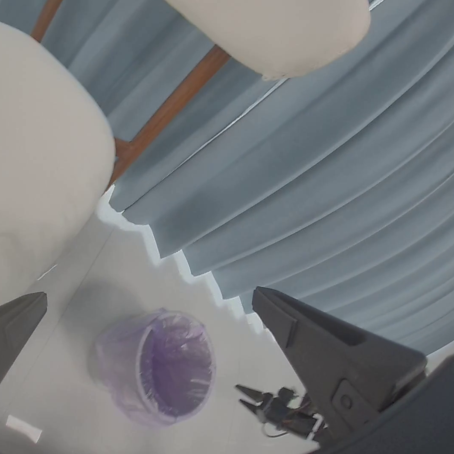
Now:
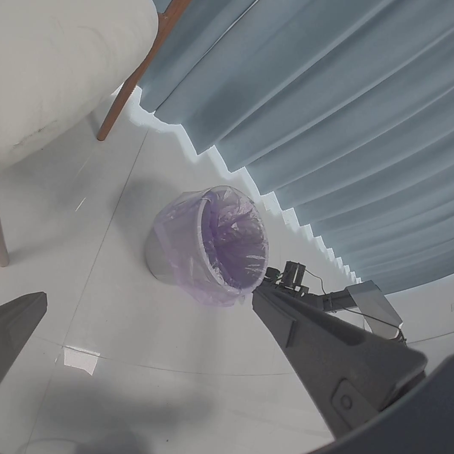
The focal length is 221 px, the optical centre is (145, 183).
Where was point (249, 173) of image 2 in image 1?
[214, 278]
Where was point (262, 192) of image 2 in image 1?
[226, 296]
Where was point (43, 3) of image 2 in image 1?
out of view
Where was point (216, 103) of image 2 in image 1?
[185, 211]
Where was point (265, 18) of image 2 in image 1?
[239, 140]
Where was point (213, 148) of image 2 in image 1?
[179, 253]
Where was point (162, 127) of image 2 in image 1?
[128, 227]
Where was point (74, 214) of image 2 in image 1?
hidden
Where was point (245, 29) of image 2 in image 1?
[219, 149]
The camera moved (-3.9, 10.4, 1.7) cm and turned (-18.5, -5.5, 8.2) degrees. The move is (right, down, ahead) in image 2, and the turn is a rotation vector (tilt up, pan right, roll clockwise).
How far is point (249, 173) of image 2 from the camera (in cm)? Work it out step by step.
In image 1: (214, 278)
Lens distortion: too large to triangulate
Depth by eye ≈ 95.3 cm
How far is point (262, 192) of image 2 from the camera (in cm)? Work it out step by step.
In image 1: (226, 296)
Lens distortion: too large to triangulate
Depth by eye ≈ 92.5 cm
